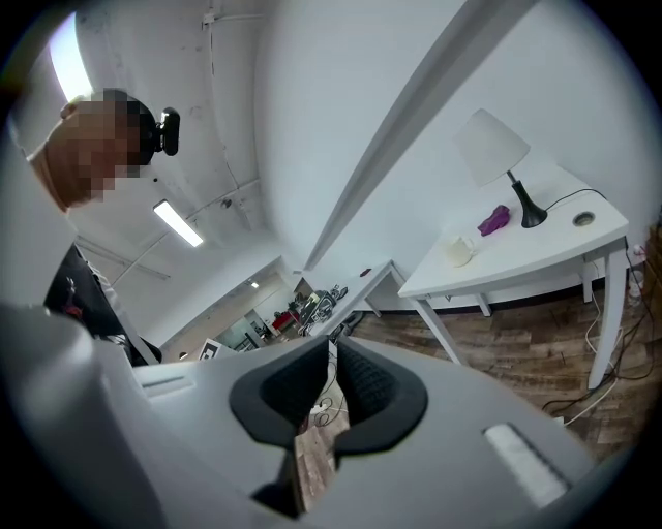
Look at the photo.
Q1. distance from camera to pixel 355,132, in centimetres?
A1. From where the picture was taken, pixel 355,132 is about 79.2 centimetres away.

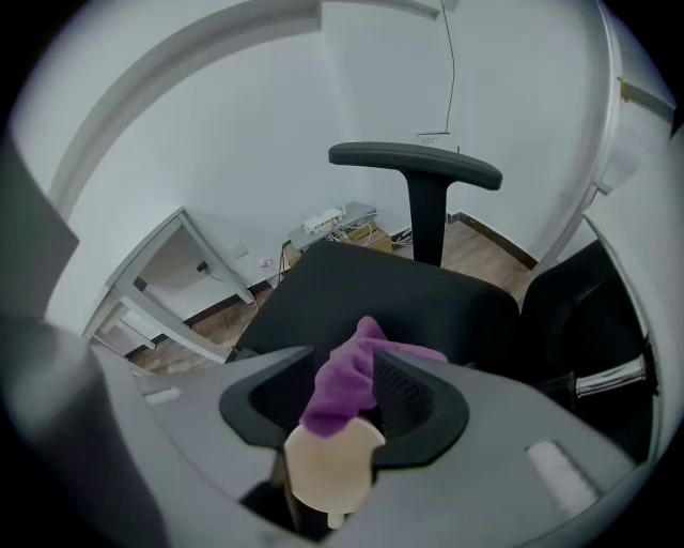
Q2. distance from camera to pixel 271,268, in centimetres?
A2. From where the picture was taken, pixel 271,268 is about 85.6 centimetres away.

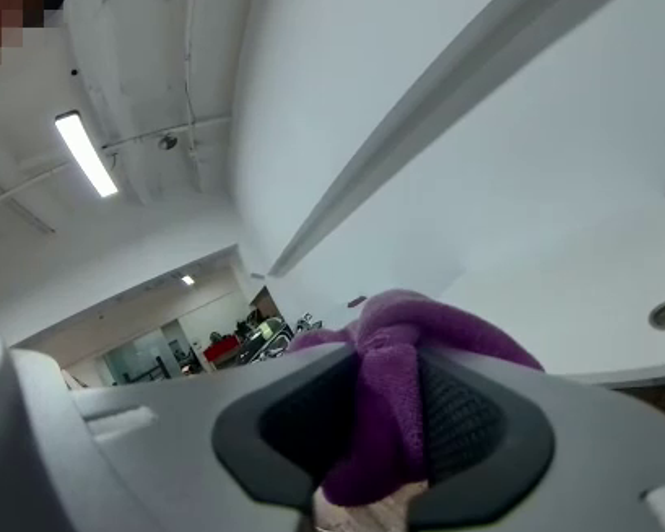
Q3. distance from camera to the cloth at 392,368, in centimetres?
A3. From where the picture was taken, the cloth at 392,368 is about 10.1 centimetres away.

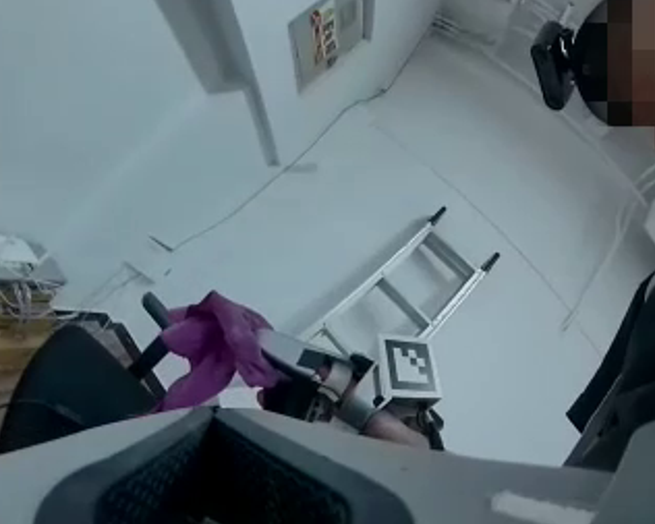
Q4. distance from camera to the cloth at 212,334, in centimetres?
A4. From where the picture was taken, the cloth at 212,334 is about 29.2 centimetres away.

